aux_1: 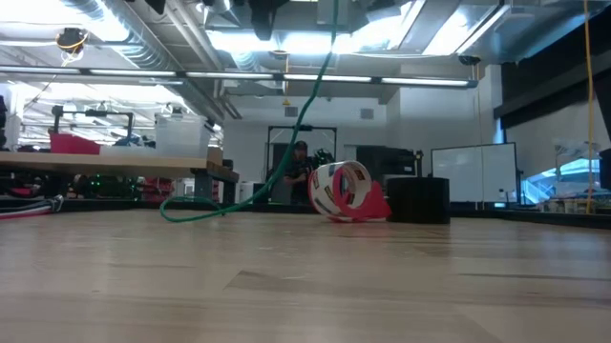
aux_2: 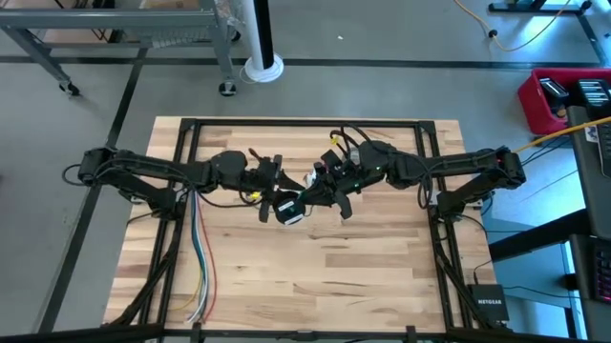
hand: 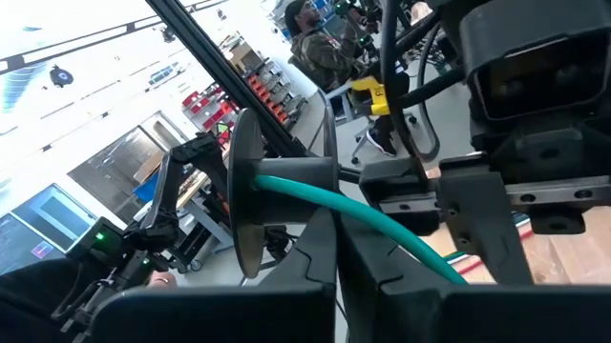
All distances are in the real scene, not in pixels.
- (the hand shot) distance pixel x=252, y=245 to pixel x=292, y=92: 17 ft
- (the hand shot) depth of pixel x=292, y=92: 17 ft
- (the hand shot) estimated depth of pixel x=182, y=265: 10 ft
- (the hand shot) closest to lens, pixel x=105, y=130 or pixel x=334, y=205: pixel x=334, y=205
